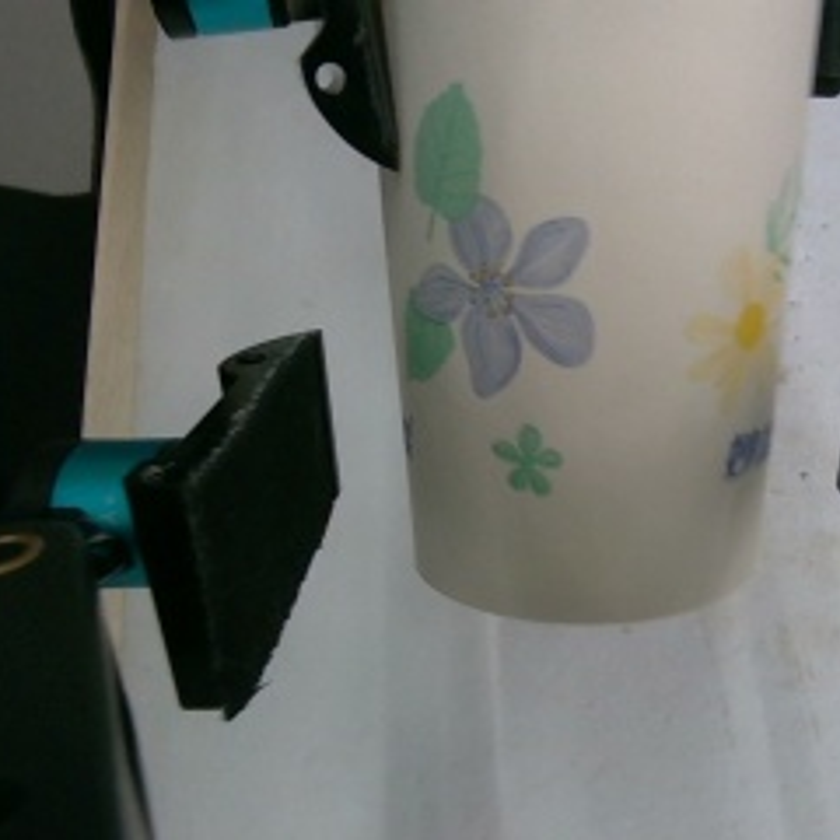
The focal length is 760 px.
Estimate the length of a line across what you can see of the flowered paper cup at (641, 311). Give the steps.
True size ≈ 4.7 cm
Edge pixels: (397, 311), (778, 311)
Apparent size = 778 − 397 = 381 px
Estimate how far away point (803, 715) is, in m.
0.193
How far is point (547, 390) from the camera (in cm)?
8.9
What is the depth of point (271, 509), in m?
0.082
